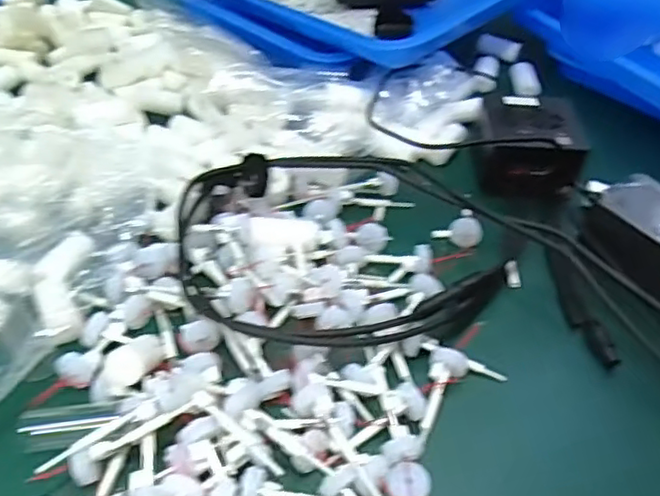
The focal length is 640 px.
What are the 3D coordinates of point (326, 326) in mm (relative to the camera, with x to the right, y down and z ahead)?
(-2, 48, 389)

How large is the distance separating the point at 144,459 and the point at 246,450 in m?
0.050

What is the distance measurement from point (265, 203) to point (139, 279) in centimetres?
10.1

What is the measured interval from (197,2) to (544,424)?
535mm

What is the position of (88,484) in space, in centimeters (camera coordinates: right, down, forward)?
(-11.9, 11.6, 31.5)

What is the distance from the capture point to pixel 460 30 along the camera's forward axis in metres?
0.616

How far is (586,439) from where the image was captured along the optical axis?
38.9 centimetres

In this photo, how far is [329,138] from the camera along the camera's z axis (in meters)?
0.521

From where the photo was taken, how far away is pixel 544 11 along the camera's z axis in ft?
2.097

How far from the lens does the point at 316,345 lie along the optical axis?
37.7cm

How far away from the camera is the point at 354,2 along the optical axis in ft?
2.226

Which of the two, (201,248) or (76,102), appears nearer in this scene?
(201,248)

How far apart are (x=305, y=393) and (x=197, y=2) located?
490mm

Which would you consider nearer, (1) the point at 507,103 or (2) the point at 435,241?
(2) the point at 435,241

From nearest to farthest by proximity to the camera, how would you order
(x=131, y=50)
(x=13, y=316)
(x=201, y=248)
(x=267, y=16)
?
1. (x=13, y=316)
2. (x=201, y=248)
3. (x=131, y=50)
4. (x=267, y=16)

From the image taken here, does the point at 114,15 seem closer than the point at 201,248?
No

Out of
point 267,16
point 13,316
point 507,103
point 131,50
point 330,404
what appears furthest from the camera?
point 267,16

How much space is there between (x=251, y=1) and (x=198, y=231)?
34.5 cm

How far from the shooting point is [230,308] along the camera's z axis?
37.6 centimetres

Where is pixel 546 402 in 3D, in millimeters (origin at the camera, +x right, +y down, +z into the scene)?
(135, 97, 400)

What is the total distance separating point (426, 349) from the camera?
38.4 cm

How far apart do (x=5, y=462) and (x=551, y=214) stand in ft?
1.310

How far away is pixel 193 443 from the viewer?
323mm
